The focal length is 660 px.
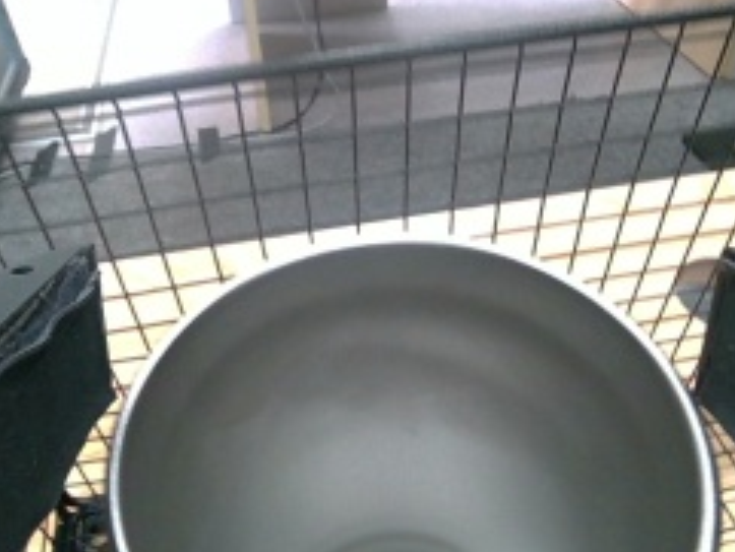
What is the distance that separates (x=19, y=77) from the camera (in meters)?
1.63

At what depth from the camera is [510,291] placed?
12.5 cm

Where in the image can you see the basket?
(361, 129)

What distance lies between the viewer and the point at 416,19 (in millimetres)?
2022

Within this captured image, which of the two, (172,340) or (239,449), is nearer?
(172,340)

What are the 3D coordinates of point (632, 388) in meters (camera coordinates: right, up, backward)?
(0.043, -0.018, -0.109)

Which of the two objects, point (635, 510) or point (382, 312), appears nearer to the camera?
point (635, 510)

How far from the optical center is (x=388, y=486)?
16.5 cm

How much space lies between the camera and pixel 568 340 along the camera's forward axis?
0.401 feet

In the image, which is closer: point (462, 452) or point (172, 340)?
point (172, 340)

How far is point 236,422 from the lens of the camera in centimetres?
13.5

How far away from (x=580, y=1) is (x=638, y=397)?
7.356 ft

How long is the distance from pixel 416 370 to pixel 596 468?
0.04m

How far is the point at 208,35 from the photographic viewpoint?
6.340 feet

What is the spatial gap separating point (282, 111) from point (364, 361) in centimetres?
154.2

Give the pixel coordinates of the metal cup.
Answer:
[407, 434]

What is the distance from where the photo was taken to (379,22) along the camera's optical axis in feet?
6.57

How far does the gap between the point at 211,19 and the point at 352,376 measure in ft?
6.85

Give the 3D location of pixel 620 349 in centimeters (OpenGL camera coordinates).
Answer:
(4.2, -1.2, -11.2)
